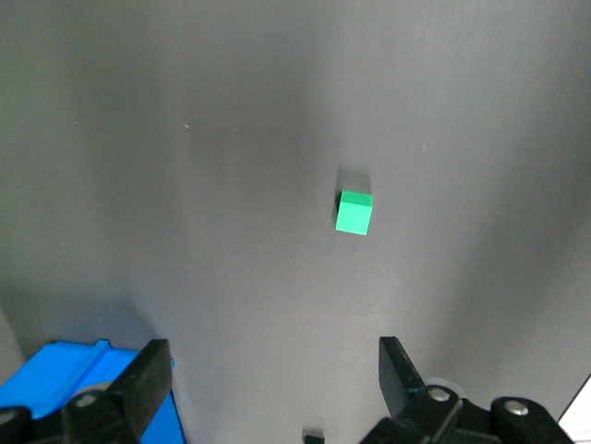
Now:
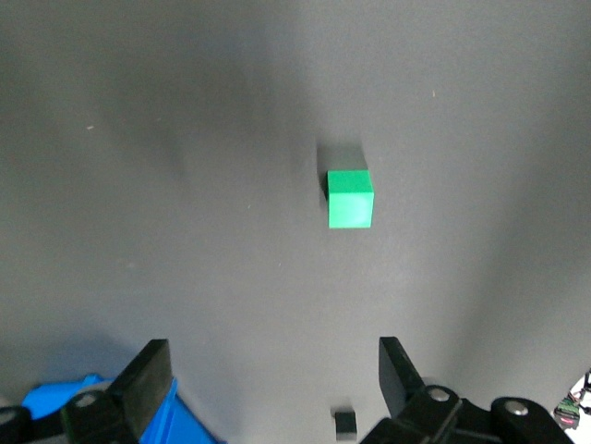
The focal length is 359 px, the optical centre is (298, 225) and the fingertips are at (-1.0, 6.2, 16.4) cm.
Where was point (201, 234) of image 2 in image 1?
[236, 223]
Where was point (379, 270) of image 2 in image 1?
[370, 276]
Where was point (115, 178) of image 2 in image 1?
[188, 165]
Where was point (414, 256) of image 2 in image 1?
[400, 267]
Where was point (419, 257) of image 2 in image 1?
[404, 268]
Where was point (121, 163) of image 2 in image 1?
[197, 155]
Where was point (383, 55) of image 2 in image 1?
[393, 114]
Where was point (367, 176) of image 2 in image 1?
[370, 197]
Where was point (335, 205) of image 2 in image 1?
[343, 212]
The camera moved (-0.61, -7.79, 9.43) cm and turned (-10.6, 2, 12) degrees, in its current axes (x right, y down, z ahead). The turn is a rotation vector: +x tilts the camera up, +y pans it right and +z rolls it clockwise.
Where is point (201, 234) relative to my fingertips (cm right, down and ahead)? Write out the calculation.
Match in image 1: (236, 223)
Lens distortion: small
Without the rotation = (236, 223) rotated by (10.6, -2, -12) degrees = (216, 171)
Parallax in y = 171 - 234 = -63 px
Pixels from centre = 171 - 225 = -54 px
Depth = (focal length * move down - pixels from centre * move ahead) / parallax = (359 * (-7.79) - (-54) * 9.43) / (-63) = (-2796.61 - (-509.22)) / (-63) = -2287.39 / (-63) = 36.3 cm
Right of the camera = (x - centre x) * depth / focal length = (201 - 298) * 36.3 / 359 = -9.8 cm
Down from the camera = (y - centre y) * depth / focal length = (234 - 225) * 36.3 / 359 = 0.9 cm
From the fingertips = (right, down, depth) - fingertips = (-9.8, 0.9, 36.3) - (-1.0, 6.2, 16.4) = (-8.8, -5.3, 19.9) cm
If I closed now, would that point be between the fingertips? no
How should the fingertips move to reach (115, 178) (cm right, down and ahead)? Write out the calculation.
Match in image 1: (188, 165)
Lens distortion: small
Without the rotation = (188, 165) rotated by (10.6, -2, -12) degrees = (151, 121)
Parallax in y = 121 - 178 = -57 px
Pixels from centre = 121 - 225 = -104 px
Depth = (focal length * move down - pixels from centre * move ahead) / parallax = (359 * (-7.79) - (-104) * 9.43) / (-57) = (-2796.61 - (-980.72)) / (-57) = -1815.89 / (-57) = 31.9 cm
Right of the camera ~ -16.4 cm
Down from the camera ~ -4.3 cm
From the fingertips = (right, down, depth) - fingertips = (-16.4, -4.3, 31.9) - (-1.0, 6.2, 16.4) = (-15.4, -10.5, 15.5) cm
If I closed now, would that point be between the fingertips? no
